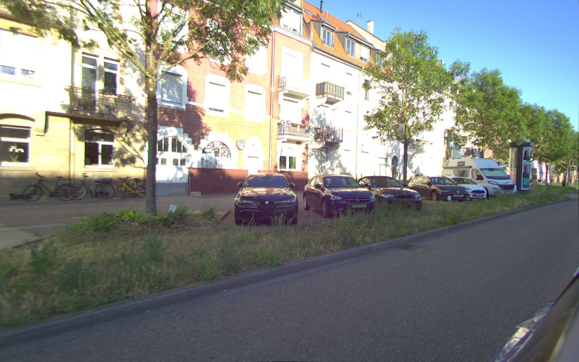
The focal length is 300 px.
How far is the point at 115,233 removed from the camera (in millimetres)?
6304

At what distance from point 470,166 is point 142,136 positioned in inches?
846

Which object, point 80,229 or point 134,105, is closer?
point 80,229

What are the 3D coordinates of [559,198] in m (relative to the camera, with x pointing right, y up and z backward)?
(18.98, -1.36, -20.73)

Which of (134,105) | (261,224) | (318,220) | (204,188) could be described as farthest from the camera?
(204,188)

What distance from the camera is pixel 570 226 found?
9441 millimetres

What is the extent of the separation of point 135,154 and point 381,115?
13757 mm

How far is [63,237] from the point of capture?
18.9ft

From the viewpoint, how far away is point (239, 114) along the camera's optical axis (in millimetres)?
19301

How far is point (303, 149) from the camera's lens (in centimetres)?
2277

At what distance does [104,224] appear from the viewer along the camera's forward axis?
6522 millimetres

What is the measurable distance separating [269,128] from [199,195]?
6959mm

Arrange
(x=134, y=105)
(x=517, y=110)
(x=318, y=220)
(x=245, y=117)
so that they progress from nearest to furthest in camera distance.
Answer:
(x=318, y=220) → (x=134, y=105) → (x=245, y=117) → (x=517, y=110)

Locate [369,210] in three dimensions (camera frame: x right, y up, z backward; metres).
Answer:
(2.33, -0.87, -8.30)

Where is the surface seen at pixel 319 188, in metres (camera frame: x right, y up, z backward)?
(1.22, -0.36, -10.72)

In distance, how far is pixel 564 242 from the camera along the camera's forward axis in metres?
7.05

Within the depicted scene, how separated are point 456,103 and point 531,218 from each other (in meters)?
18.4

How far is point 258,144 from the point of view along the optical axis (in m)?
20.3

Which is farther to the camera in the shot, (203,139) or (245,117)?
(245,117)

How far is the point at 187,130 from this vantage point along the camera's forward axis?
1715 cm

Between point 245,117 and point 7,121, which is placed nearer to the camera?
point 7,121

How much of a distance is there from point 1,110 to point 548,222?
2035 cm

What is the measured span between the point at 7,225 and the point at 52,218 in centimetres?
107
